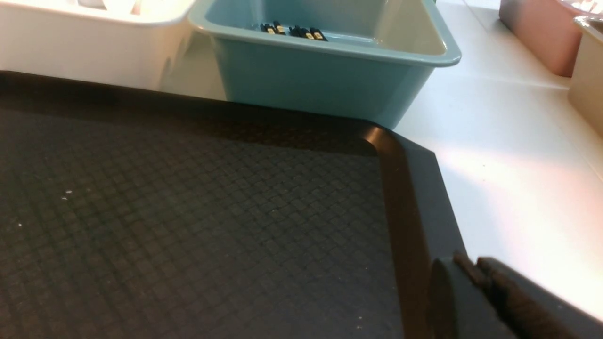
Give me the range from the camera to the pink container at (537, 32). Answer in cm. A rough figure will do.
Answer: About 63 centimetres
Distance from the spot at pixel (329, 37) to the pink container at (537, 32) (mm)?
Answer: About 309 millimetres
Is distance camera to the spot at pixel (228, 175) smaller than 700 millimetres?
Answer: Yes
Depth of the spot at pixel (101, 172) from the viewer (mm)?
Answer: About 328 millimetres
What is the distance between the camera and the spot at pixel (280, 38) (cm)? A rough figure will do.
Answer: About 35 centimetres
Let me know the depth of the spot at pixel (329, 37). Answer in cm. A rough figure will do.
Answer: About 60 centimetres
